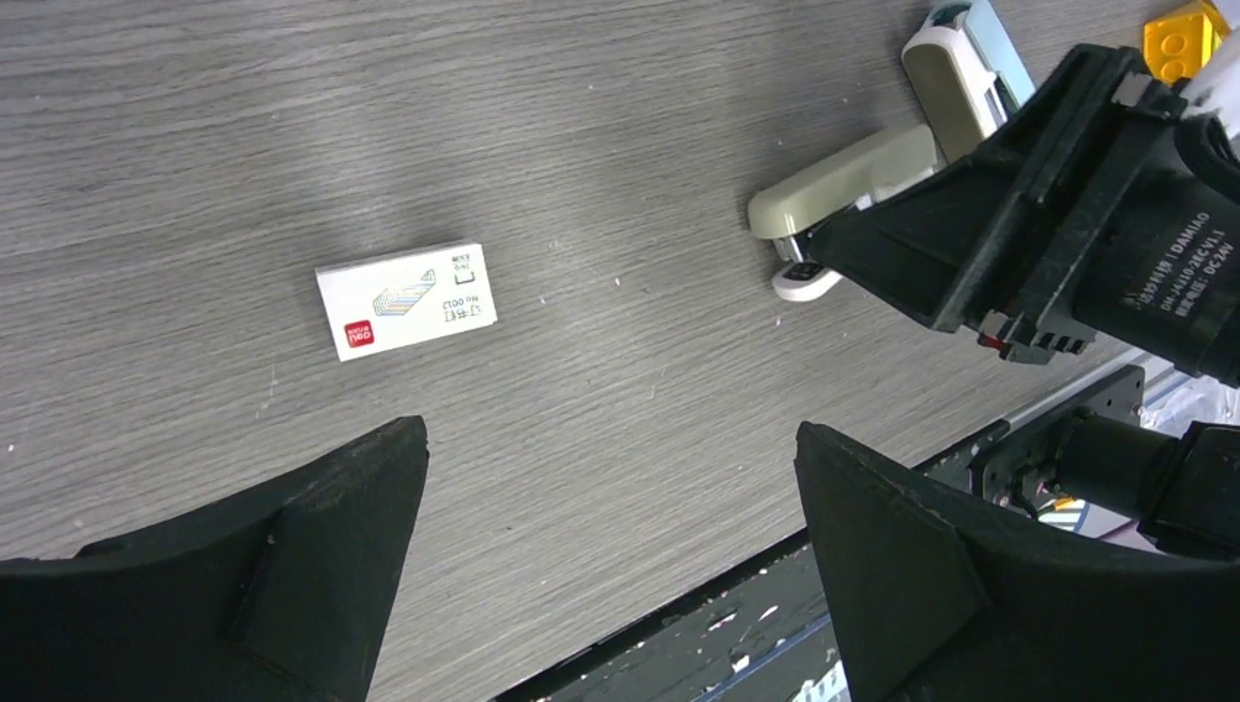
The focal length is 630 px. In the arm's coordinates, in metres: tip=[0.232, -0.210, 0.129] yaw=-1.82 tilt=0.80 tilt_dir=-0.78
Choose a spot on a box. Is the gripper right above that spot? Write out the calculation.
Box: at (407, 299)
Spot straight below the gripper: (473, 345)
Offset right in the picture ~ -0.027 m
Offset up in the picture ~ 0.021 m
Picture right, in the arm's axes = (cos(yaw), sin(yaw)) = (cos(-1.82), sin(-1.82)) = (-0.247, -0.969)
Picture up, in the arm's axes = (-sin(yaw), cos(yaw)) = (0.969, -0.247)
Move = offset right * picture right + offset up * picture up = -0.027 * (-0.247, -0.969) + 0.021 * (0.969, -0.247) = (0.027, 0.021) m
New position = tip + move = (0.232, -0.210) + (0.027, 0.021) = (0.259, -0.189) m
Distance to move = sqrt(0.027**2 + 0.021**2) = 0.034 m
Lined up (within 0.02 m)? 0.034 >= 0.02, so no
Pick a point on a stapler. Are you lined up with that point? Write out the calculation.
Stapler: at (967, 72)
Spot straight below the gripper: (473, 345)
Offset right in the picture ~ 0.235 m
Offset up in the picture ~ 0.120 m
Picture right, in the arm's axes = (cos(yaw), sin(yaw)) = (cos(-1.82), sin(-1.82)) = (-0.247, -0.969)
Picture up, in the arm's axes = (-sin(yaw), cos(yaw)) = (0.969, -0.247)
Move = offset right * picture right + offset up * picture up = 0.235 * (-0.247, -0.969) + 0.120 * (0.969, -0.247) = (0.058, -0.257) m
New position = tip + move = (0.232, -0.210) + (0.058, -0.257) = (0.290, -0.467) m
Distance to move = sqrt(0.058**2 + (-0.257)**2) = 0.263 m
Lined up (within 0.02 m)? 0.263 >= 0.02, so no
